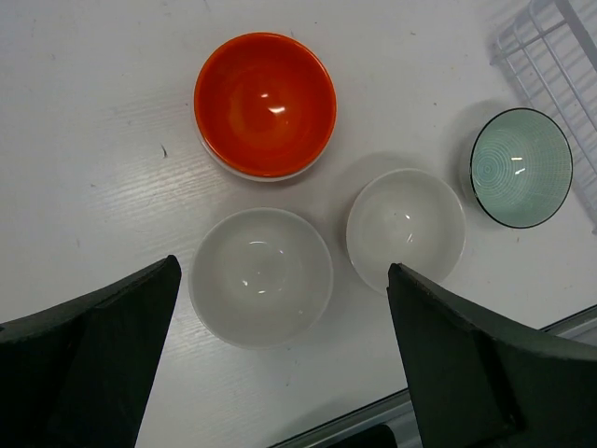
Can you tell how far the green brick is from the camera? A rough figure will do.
Not in view.
Where in the image do you see a mint green bowl, and how far from the camera (in cm)?
520,168, 39 cm
